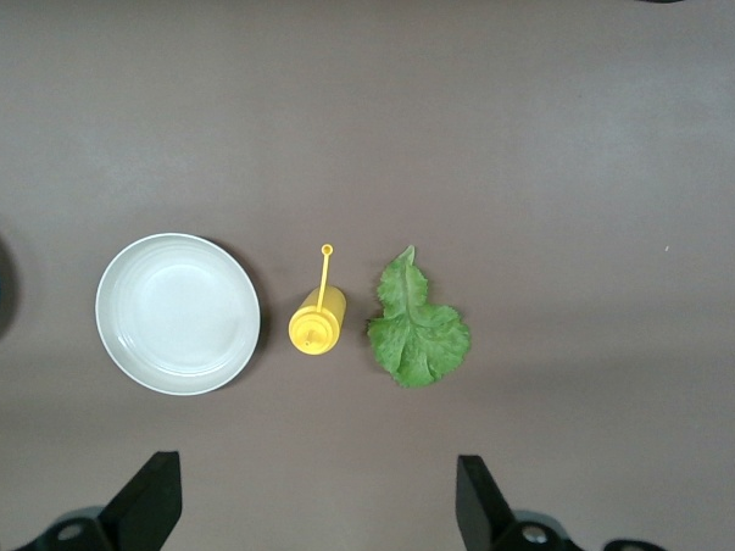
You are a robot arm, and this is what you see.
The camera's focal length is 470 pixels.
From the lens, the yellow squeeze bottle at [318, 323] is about 17 inches away.
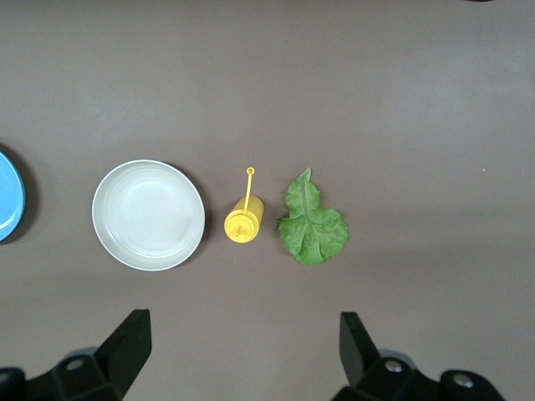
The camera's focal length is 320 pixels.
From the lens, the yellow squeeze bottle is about 17 inches away.
